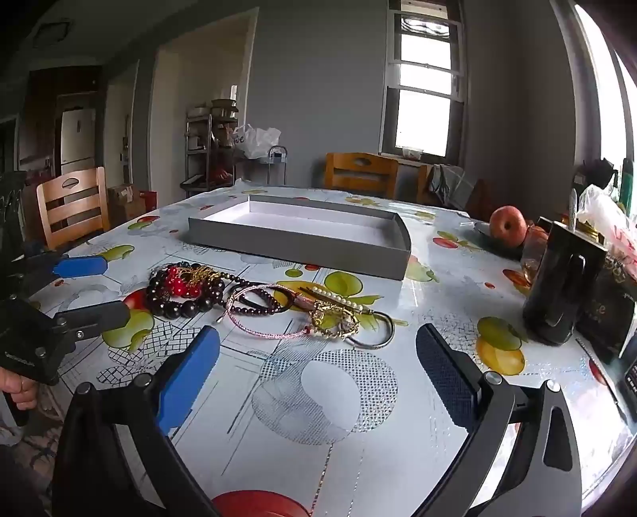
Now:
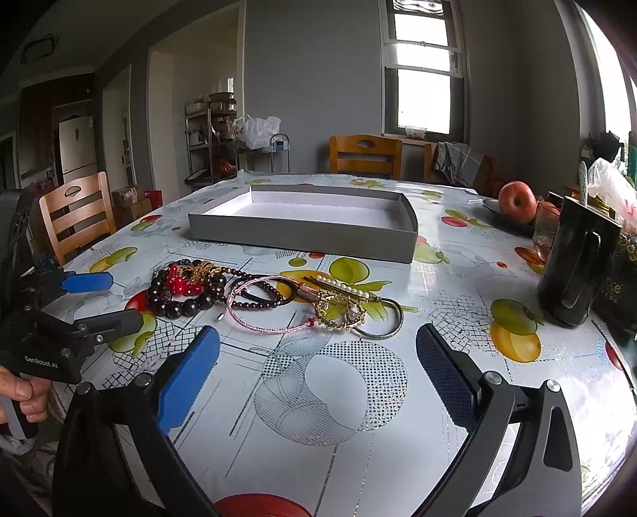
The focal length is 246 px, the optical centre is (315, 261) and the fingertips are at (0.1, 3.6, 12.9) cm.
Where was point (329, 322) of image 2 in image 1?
[325, 330]
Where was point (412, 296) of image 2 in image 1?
[403, 311]
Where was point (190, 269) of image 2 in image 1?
[189, 271]
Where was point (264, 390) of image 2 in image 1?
[261, 391]
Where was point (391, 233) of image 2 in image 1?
[384, 251]
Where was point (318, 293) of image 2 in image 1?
[314, 303]
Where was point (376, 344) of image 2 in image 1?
[368, 353]
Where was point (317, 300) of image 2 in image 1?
[314, 310]
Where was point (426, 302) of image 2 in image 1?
[416, 317]
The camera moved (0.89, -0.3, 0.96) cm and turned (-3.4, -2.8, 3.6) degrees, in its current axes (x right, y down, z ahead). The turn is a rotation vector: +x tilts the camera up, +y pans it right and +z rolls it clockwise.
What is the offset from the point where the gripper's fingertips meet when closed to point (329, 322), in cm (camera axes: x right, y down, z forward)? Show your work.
In image 1: (325, 330)
Lens distortion: small
Without the rotation = (325, 330) rotated by (3.4, 2.8, -3.6) degrees = (341, 314)
Shift in x = 341 - 329 = 12 px
Pixels from centre = 341 - 315 = 26 px
Depth = (focal length * move right - pixels from centre * move ahead) / shift = (246 * 0.89 - 26 * 0.96) / 12 = (218.94 - 24.96) / 12 = 193.98 / 12 = 16.2 cm
Right of the camera = (x - centre x) * depth / focal length = (329 - 315) * 16.2 / 246 = 0.9 cm
Down from the camera = (y - centre y) * depth / focal length = (322 - 261) * 16.2 / 246 = 4.0 cm
Offset = (right, down, depth) - fingertips = (0.9, 4.0, 16.2) - (0.1, 3.6, 12.9) = (0.8, 0.4, 3.3) cm
Between the fingers? no
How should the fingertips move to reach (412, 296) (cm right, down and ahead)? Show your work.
In image 1: (403, 311)
Lens distortion: small
Without the rotation = (403, 311) rotated by (3.4, 2.8, -3.6) degrees = (418, 291)
Shift in x = 418 - 412 = 6 px, too small to triangulate
Depth by eye ~ 20.7 cm
Right of the camera ~ 8.7 cm
Down from the camera ~ 3.2 cm
Offset = (right, down, depth) - fingertips = (8.7, 3.2, 20.7) - (0.1, 3.6, 12.9) = (8.6, -0.4, 7.8) cm
Between the fingers? no
